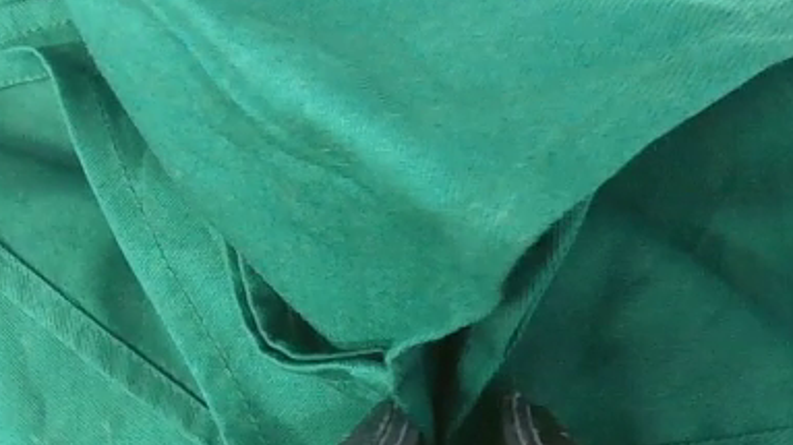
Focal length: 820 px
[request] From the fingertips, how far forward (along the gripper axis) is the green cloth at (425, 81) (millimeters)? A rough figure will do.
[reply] approx. 26 mm
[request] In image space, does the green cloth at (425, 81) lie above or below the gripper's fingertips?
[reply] above
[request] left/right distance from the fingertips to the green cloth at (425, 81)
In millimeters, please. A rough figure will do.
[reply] left 3 mm
